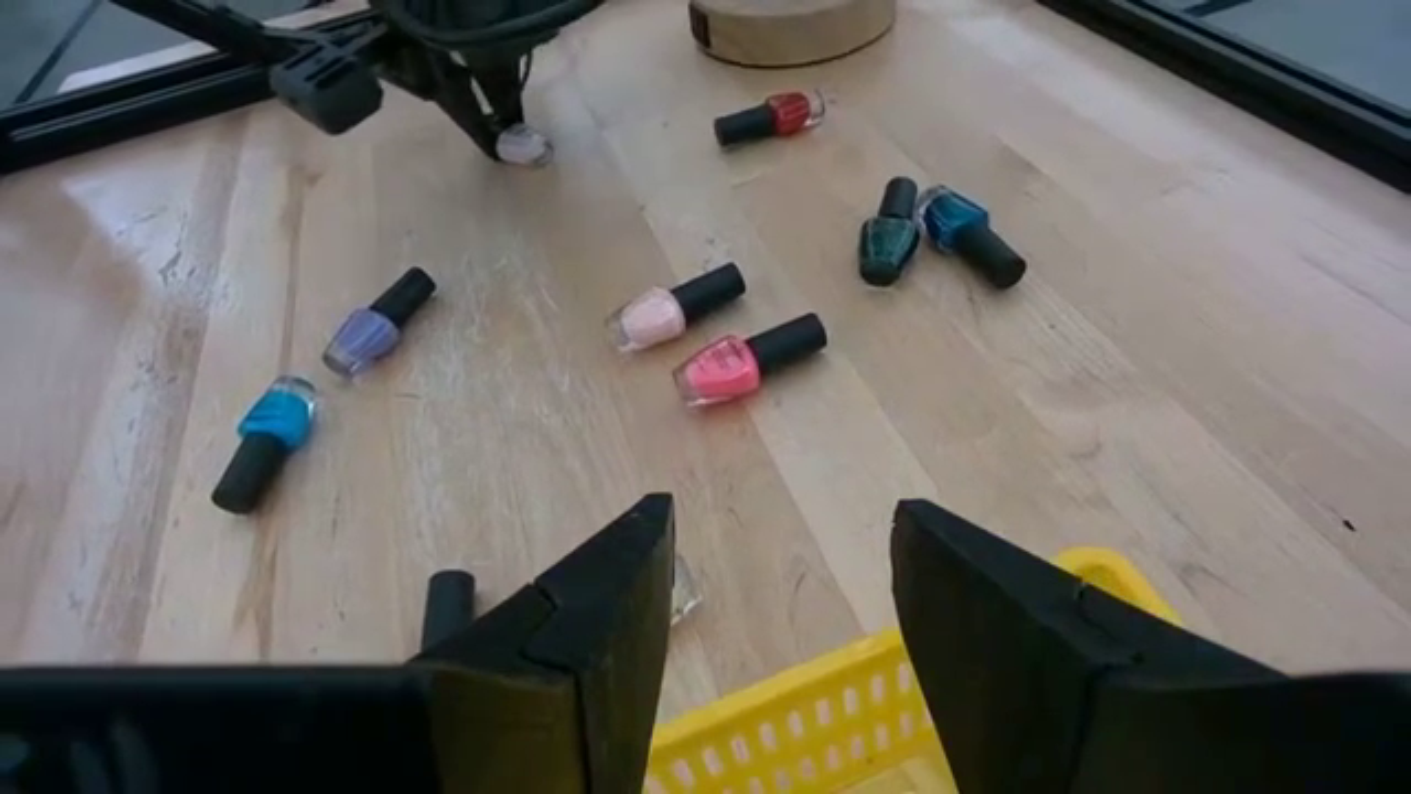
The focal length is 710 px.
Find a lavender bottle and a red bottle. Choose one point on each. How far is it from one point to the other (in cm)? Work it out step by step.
Lavender bottle: pixel (369, 331), depth: about 32.0 cm
Red bottle: pixel (722, 373), depth: about 27.5 cm
Difference in the image plane: about 16.0 cm
Depth difference = 32.0 - 27.5 = 4.5 cm
Straight-line distance = sqrt(difference in the image plane^2 + depth difference^2) = sqrt(16.0^2 + 4.5^2) = 16.6 cm
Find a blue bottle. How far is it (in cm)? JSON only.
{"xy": [953, 219], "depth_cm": 31.3}
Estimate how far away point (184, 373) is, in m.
0.344
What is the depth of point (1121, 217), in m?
0.319
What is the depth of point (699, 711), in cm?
15.4
